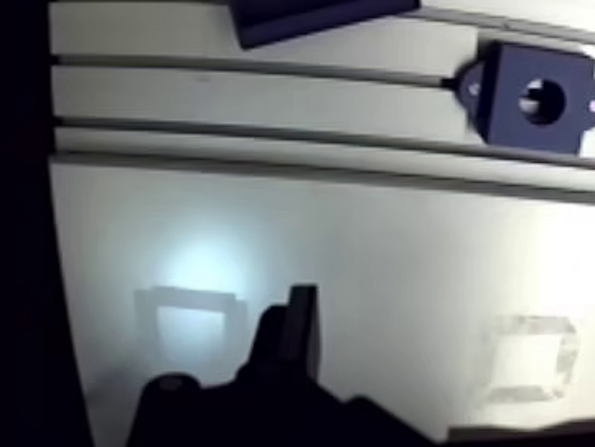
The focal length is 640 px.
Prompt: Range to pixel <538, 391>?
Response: about 55.0 centimeters

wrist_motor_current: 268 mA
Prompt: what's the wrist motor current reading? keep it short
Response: 268 mA

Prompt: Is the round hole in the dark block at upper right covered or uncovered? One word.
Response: Uncovered

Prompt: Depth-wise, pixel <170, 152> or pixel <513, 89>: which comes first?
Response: pixel <513, 89>

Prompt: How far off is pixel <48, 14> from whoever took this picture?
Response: about 44.3 centimeters

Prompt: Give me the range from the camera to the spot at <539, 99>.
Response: about 44.3 centimeters

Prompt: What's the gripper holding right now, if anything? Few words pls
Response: nothing visible

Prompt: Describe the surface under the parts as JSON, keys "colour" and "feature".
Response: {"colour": "pale grey", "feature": "long parallel grooves"}

